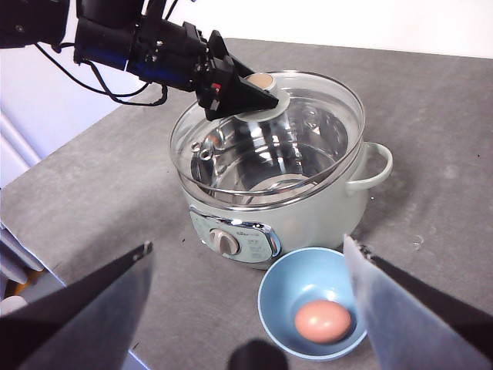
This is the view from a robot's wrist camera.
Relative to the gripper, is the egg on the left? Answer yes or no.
no
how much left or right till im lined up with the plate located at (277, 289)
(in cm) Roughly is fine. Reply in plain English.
Roughly 3 centimeters right.
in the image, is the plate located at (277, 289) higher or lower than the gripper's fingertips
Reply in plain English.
In the image, the plate located at (277, 289) appears lower than the gripper's fingertips.
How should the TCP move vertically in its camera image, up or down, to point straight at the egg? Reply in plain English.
Nudge it down.
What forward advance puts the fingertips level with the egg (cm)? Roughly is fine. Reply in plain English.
Still 17 centimeters.
